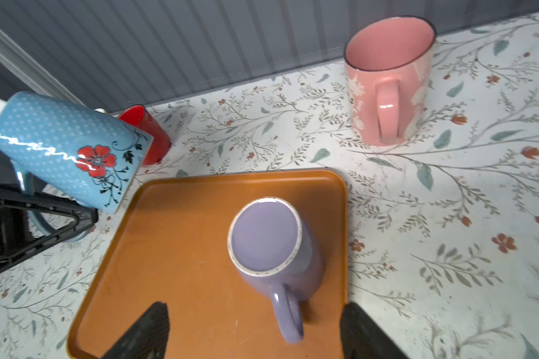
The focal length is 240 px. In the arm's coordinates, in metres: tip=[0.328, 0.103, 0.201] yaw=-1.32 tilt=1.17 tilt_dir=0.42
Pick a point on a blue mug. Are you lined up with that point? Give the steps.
Blue mug: at (83, 150)
Where the gripper would land if lowered vertically: (324, 353)
Gap right in the image ≈ -0.140 m
Gap up in the image ≈ 0.117 m
Image right, in the arm's axes = (cos(yaw), sin(yaw)) = (cos(-1.32), sin(-1.32)) = (0.248, -0.969)
Image up, in the arm's axes = (-sin(yaw), cos(yaw)) = (0.969, 0.248)
Move = gap right * image right + gap up * image up = -0.140 * (0.248, -0.969) + 0.117 * (0.969, 0.248) = (0.079, 0.165) m
Target = tip + move = (0.328, 0.103) + (0.079, 0.165) = (0.407, 0.268) m
Length of the move = sqrt(0.079^2 + 0.165^2) = 0.183 m
Lined up (within 0.02 m)? 0.183 >= 0.02, so no
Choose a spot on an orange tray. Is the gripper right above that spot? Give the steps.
Orange tray: at (230, 357)
Where the gripper would land if lowered vertically: (324, 353)
Gap right in the image ≈ -0.100 m
Gap up in the image ≈ 0.001 m
Image right, in the arm's axes = (cos(yaw), sin(yaw)) = (cos(-1.32), sin(-1.32)) = (0.248, -0.969)
Image up, in the arm's axes = (-sin(yaw), cos(yaw)) = (0.969, 0.248)
Move = gap right * image right + gap up * image up = -0.100 * (0.248, -0.969) + 0.001 * (0.969, 0.248) = (-0.024, 0.097) m
Target = tip + move = (0.328, 0.103) + (-0.024, 0.097) = (0.304, 0.200) m
Length of the move = sqrt((-0.024)^2 + 0.097^2) = 0.100 m
Lined up (within 0.02 m)? 0.100 >= 0.02, so no
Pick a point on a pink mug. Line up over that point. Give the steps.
Pink mug: at (388, 48)
Where the gripper would land if lowered vertically: (324, 353)
Gap right in the image ≈ 0.141 m
Gap up in the image ≈ 0.276 m
Image right, in the arm's axes = (cos(yaw), sin(yaw)) = (cos(-1.32), sin(-1.32)) = (0.248, -0.969)
Image up, in the arm's axes = (-sin(yaw), cos(yaw)) = (0.969, 0.248)
Move = gap right * image right + gap up * image up = 0.141 * (0.248, -0.969) + 0.276 * (0.969, 0.248) = (0.302, -0.068) m
Target = tip + move = (0.328, 0.103) + (0.302, -0.068) = (0.630, 0.035) m
Length of the move = sqrt(0.302^2 + (-0.068)^2) = 0.310 m
Lined up to begin with (within 0.02 m)? 0.310 >= 0.02, so no
